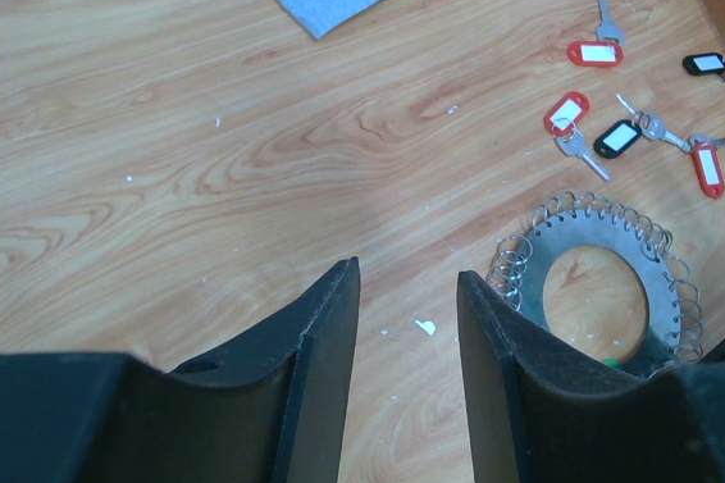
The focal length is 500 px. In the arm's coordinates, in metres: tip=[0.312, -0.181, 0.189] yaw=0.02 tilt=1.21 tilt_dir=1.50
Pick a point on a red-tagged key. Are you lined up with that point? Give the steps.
Red-tagged key: pixel (583, 53)
Spot straight below the gripper: (343, 331)
Gap right in the picture ≈ 0.183 m
Gap up in the picture ≈ 0.233 m
Picture right, in the arm's axes = (cos(yaw), sin(yaw)) = (cos(0.02), sin(0.02)) = (1.000, 0.020)
Picture up, in the arm's axes = (-sin(yaw), cos(yaw)) = (-0.020, 1.000)
Move = gap right × picture right + gap up × picture up = 0.183 × (1.000, 0.020) + 0.233 × (-0.020, 1.000) = (0.178, 0.237) m
Goal = tip + move = (0.312, -0.181) + (0.178, 0.237) = (0.490, 0.056) m
Length of the move = √(0.178² + 0.237²) = 0.296 m
Lined up (within 0.02 m)? 0.296 ≥ 0.02, so no
